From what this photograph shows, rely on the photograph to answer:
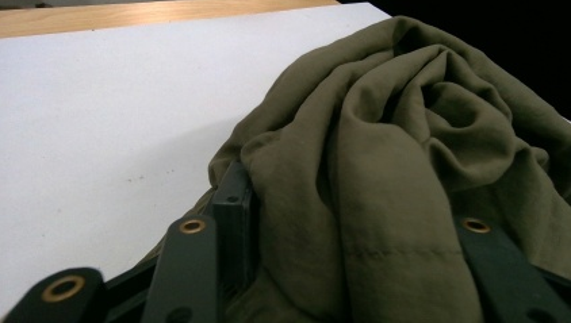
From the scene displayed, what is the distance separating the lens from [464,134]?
0.090 m

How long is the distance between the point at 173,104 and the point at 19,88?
9.8cm

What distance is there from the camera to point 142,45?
258mm

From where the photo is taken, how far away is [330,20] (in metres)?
0.387

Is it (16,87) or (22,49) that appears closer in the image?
(16,87)

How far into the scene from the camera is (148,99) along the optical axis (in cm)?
21.5

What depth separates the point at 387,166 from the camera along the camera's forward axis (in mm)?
68

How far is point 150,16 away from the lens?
331mm

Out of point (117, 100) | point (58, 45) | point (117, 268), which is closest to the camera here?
point (117, 268)

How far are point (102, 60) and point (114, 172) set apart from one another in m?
0.118

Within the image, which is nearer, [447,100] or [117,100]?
[447,100]

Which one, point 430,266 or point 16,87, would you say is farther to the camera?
point 16,87

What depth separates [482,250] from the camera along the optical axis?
63 millimetres

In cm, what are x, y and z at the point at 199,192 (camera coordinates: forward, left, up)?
(17.2, 5.0, -1.8)

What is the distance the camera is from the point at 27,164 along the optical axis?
16.0cm

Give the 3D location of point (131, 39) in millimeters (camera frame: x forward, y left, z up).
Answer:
(260, 137, 109)

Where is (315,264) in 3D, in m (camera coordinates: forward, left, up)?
(0.070, -0.007, -0.025)

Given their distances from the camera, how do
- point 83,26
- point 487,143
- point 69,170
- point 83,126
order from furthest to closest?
point 83,26, point 83,126, point 69,170, point 487,143

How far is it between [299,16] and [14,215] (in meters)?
0.348

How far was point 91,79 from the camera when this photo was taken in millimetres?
216

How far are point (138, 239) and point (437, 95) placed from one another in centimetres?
14.7

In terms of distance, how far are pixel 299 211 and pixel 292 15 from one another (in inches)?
14.13

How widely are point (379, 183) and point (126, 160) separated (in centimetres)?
16.1
